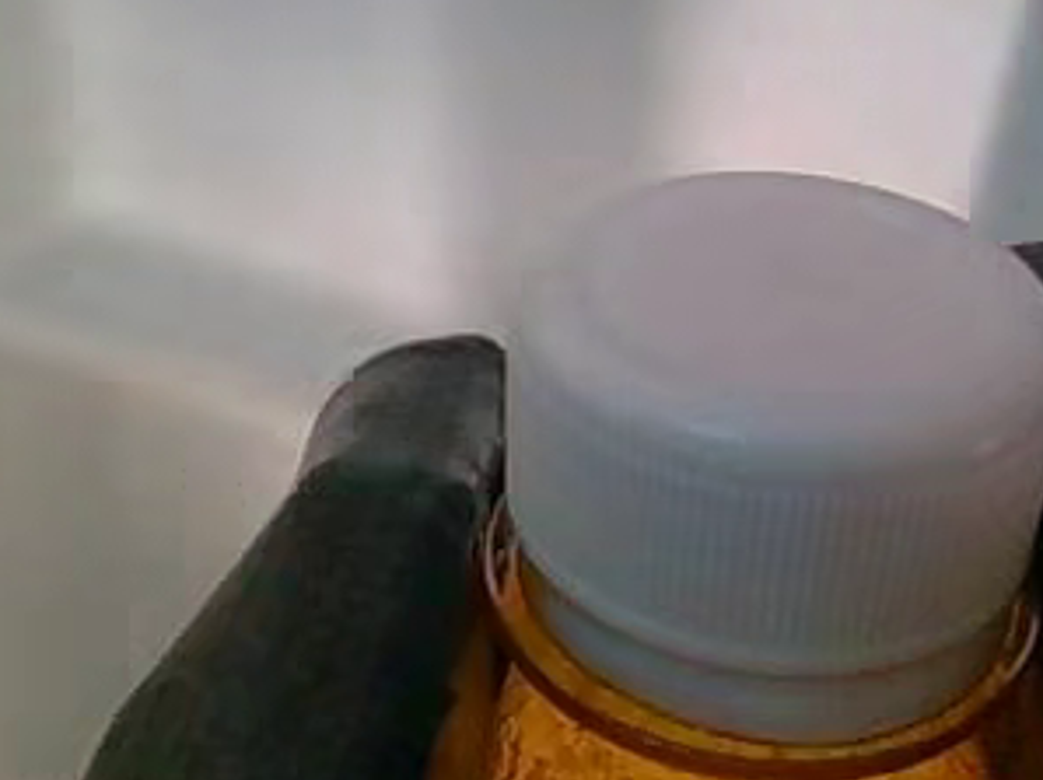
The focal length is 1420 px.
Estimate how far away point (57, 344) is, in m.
0.425
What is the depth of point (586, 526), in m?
0.068
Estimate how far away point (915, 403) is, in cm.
6.5
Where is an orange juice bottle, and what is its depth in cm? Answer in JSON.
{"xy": [785, 386], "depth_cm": 6.5}
